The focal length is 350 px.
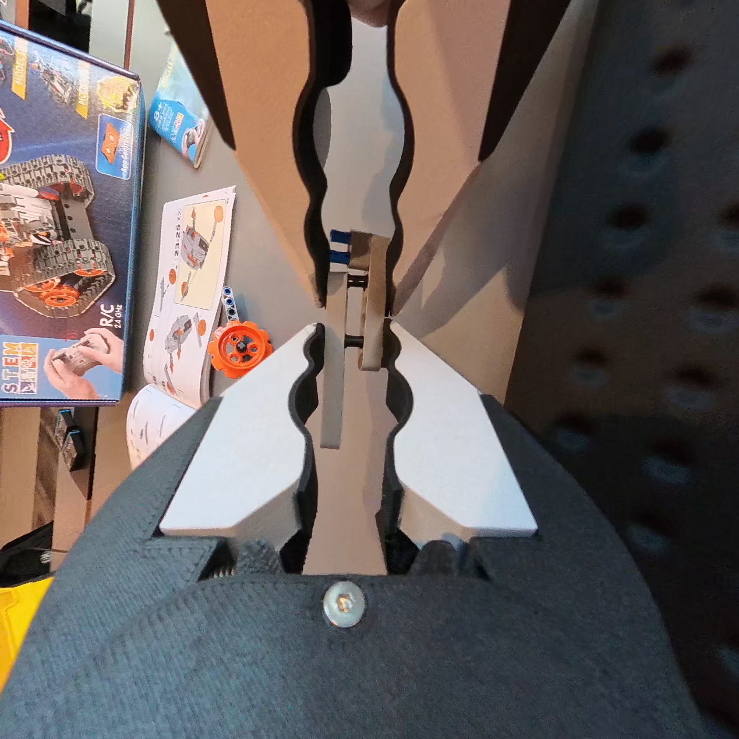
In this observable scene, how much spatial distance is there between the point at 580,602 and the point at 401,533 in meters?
0.130

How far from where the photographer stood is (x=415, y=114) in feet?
0.297

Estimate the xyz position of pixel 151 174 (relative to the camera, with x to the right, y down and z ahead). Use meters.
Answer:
(-0.233, -0.209, 0.358)

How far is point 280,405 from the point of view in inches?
3.59

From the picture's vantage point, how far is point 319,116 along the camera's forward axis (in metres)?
0.140

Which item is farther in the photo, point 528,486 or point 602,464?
point 602,464

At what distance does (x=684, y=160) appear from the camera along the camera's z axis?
101 mm

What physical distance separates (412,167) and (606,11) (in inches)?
3.42

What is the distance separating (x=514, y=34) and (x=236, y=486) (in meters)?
0.116

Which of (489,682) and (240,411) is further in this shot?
(240,411)

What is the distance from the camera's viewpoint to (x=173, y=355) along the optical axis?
309mm

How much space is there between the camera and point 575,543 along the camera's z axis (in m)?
0.064

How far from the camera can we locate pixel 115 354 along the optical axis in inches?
13.59

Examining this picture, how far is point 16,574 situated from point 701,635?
2979 millimetres

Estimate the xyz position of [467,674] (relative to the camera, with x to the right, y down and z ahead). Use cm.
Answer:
(1.2, 3.7, 4.6)

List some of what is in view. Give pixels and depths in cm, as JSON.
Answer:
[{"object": "thin grey beam", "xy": [230, 301], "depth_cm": 25.4}, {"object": "blue toy box", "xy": [26, 210], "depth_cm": 29.2}, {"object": "dark perforated panel", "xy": [663, 256], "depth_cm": 10.4}, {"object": "open instruction booklet", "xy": [190, 283], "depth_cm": 30.5}, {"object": "orange gear wheel", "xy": [239, 348], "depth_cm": 22.5}]

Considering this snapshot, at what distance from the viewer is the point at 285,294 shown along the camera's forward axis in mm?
234

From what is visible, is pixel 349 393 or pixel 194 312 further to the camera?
pixel 194 312
